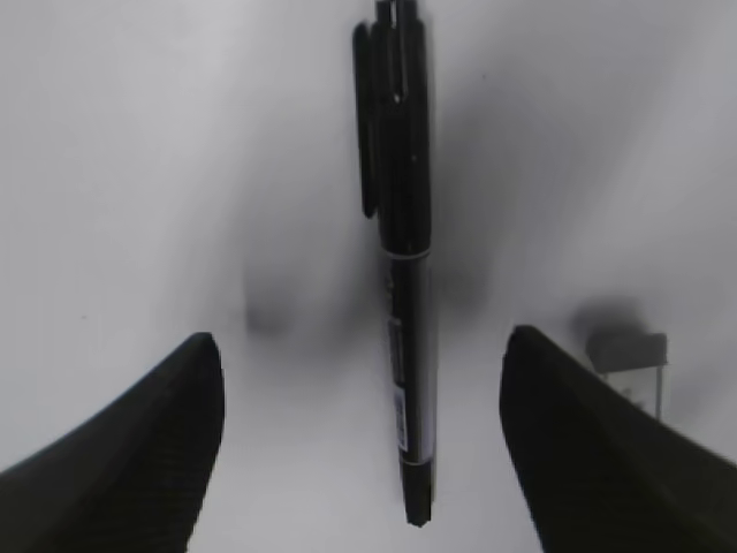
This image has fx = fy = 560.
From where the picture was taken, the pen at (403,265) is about 119mm away.
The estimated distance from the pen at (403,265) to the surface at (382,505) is 87mm.
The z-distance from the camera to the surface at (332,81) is 108mm.
